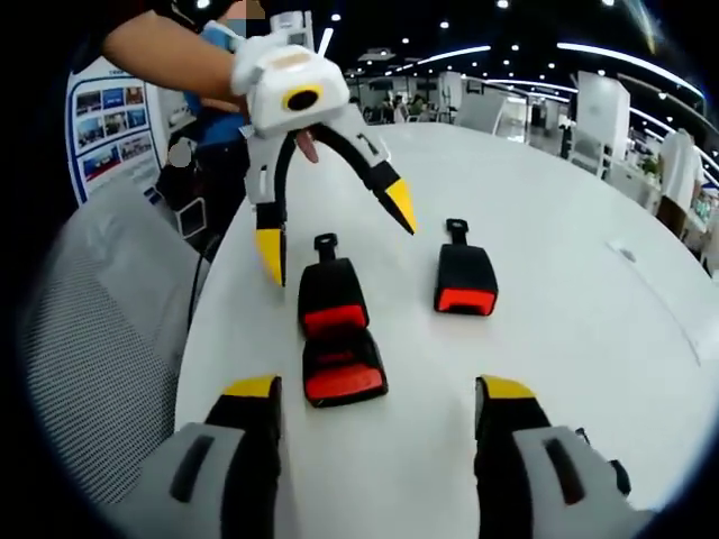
Operator: Determine whether the surface at (369, 179) is positioned at a distance of less than 40 centimetres from the camera. Yes or no?
Robot: Yes
Operator: In terms of distance from the camera, does the surface at (291, 94) exceed the surface at (372, 208)? Yes or no?
Robot: No
Operator: Find the distance between the surface at (408, 469) and the surface at (369, 179). Answer in cm.
Robot: 21.5 centimetres
Operator: How far is the surface at (446, 119) from the surface at (291, 94)? Answer in cm.
Robot: 622.3 centimetres
Operator: Is the surface at (510, 199) more than 10 centimetres from where the picture was taken? Yes or no?
Robot: Yes
Operator: Which is at less depth: the surface at (446, 119) or the surface at (408, 469)?
Robot: The surface at (408, 469)
